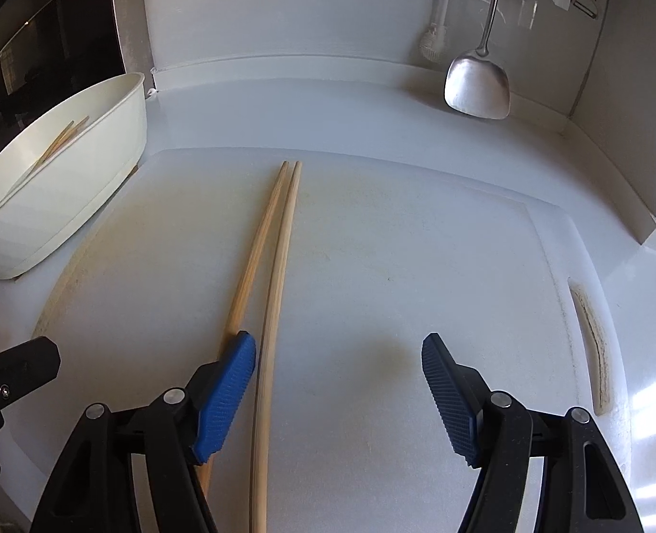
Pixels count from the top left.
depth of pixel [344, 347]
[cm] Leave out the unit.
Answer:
12.7
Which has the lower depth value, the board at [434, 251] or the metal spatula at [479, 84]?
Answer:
board
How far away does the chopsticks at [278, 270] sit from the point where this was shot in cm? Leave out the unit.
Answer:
15.2
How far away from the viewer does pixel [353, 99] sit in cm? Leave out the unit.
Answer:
32.9
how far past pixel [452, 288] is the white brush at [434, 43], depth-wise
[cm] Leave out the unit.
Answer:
16.0
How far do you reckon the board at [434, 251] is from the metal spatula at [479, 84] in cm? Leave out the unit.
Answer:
28.8
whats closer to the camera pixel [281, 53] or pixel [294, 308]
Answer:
pixel [294, 308]
